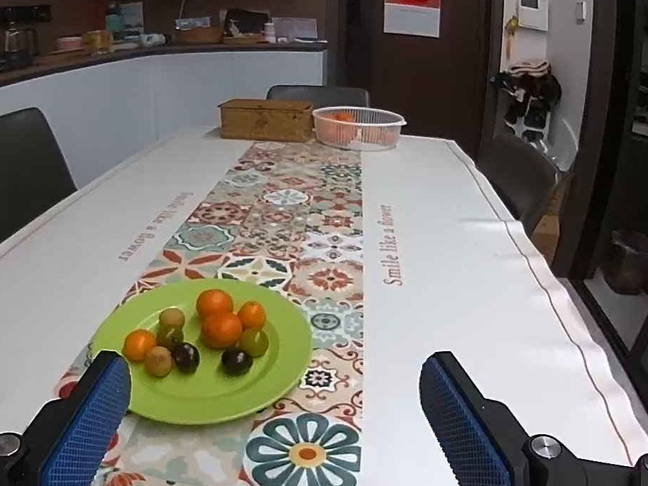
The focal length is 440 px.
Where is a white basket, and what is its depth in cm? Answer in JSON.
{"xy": [358, 125], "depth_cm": 110.1}
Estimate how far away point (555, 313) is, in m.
0.474
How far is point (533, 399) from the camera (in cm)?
35.2
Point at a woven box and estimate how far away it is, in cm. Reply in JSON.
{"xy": [266, 118], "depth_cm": 118.7}
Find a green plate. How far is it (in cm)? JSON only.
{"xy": [199, 402], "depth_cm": 35.3}
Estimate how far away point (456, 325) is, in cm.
46.7
